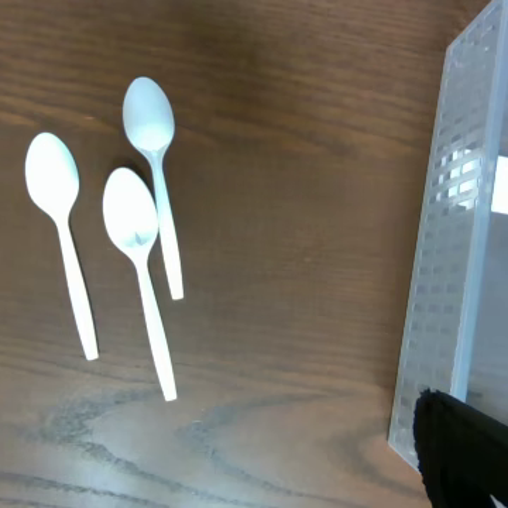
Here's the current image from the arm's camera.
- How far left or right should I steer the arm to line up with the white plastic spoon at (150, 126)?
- 3.3 centimetres left.
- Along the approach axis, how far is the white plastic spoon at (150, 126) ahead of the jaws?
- 27.3 centimetres.
